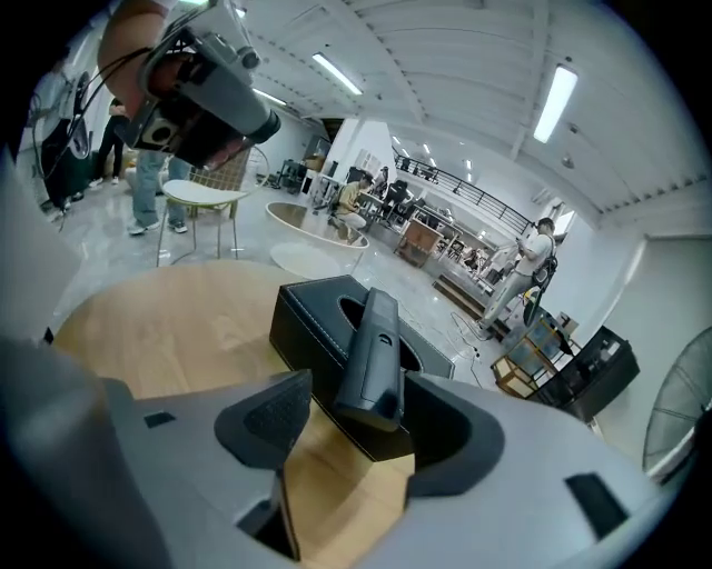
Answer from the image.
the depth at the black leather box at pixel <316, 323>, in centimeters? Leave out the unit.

15.0

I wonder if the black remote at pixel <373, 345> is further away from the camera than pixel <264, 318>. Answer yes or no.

No.

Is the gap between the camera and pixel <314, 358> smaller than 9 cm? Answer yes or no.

No.

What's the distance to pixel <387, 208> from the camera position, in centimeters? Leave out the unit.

391.0

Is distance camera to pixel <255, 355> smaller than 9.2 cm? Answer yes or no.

No.

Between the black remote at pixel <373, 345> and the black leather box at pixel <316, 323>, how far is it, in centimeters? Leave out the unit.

5.5

